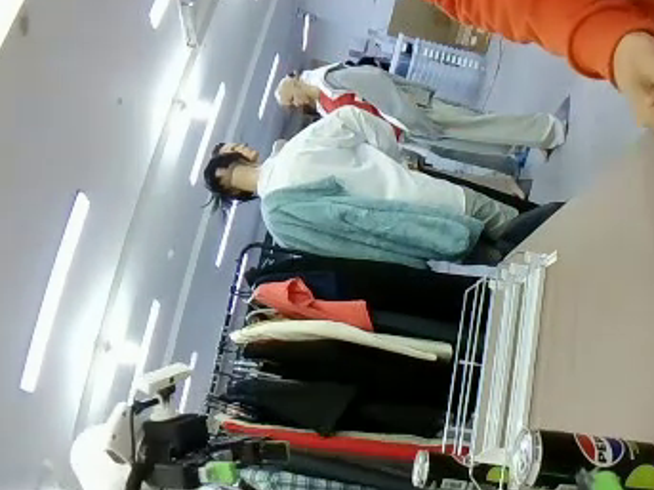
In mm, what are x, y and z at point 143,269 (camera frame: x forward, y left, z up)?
(4068, 1106, -144)

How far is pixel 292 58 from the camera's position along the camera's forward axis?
225.52 inches

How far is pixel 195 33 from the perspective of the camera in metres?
4.20

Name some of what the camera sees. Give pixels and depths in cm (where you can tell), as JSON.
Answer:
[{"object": "standing can", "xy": [565, 460]}, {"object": "dispenser", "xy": [492, 346], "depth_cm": 120.9}]

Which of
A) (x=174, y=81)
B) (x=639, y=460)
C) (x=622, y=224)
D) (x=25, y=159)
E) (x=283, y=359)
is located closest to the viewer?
(x=639, y=460)

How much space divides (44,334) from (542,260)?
2.67 meters

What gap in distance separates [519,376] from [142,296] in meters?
3.38

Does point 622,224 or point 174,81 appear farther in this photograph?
point 174,81

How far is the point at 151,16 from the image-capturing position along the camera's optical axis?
3.65 meters

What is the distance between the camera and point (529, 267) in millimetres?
1093

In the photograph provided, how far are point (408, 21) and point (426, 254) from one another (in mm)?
3589

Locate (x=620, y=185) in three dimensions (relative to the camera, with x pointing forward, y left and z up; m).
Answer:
(0.817, -0.370, 0.077)

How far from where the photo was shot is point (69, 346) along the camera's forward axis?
131.96 inches

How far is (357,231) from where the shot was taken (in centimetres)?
201.9

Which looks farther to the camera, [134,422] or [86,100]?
[86,100]

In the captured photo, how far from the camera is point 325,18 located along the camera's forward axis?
565.1cm

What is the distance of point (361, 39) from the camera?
5.62 m

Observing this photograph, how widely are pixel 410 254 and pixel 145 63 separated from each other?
235.0 centimetres
